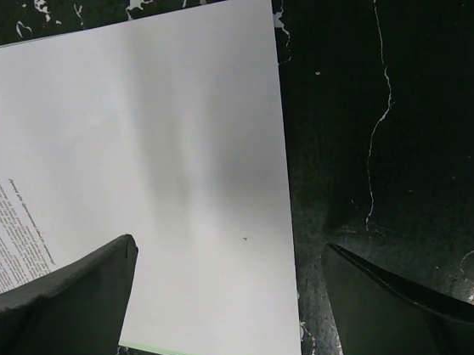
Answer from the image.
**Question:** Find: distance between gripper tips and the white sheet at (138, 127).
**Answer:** approximately 7.2 cm

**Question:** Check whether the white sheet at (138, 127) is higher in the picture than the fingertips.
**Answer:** yes

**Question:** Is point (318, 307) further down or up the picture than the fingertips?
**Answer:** down

